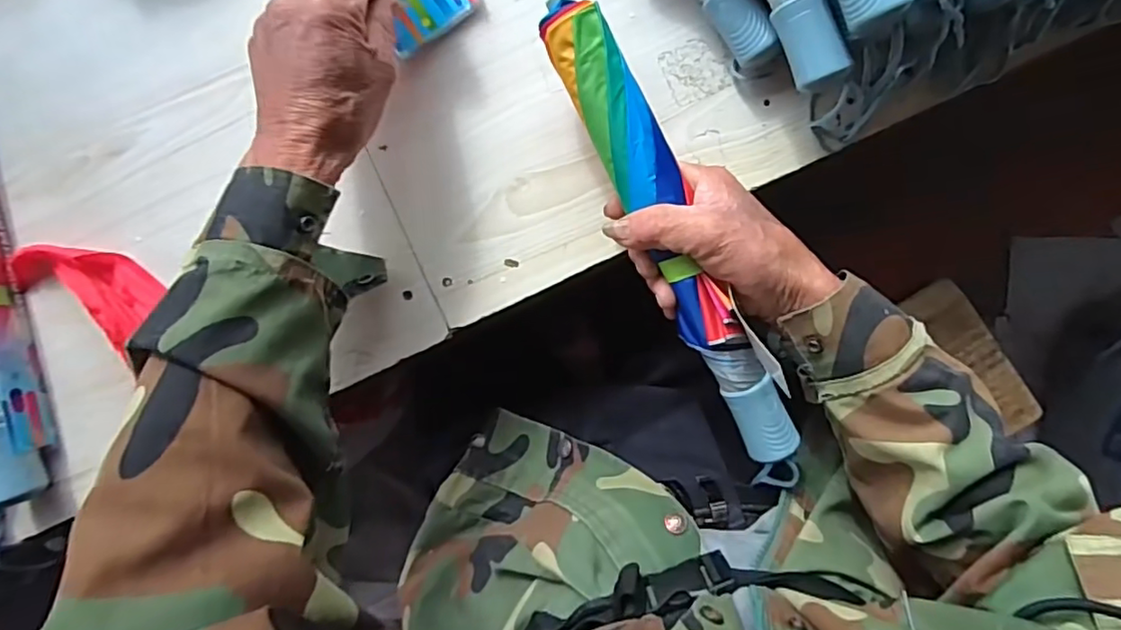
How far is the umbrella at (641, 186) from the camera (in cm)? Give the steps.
Opposite edges: (553, 0), (791, 485)
Actual size ≈ 36.9 cm
Apparent size = √((791 − 553)² + (485 − 0)²) = 540 px
Focal length ≈ 600 px
Depth = focal length × actual size / apparent size = 600 × 36.9 / 540 = 41.0 cm
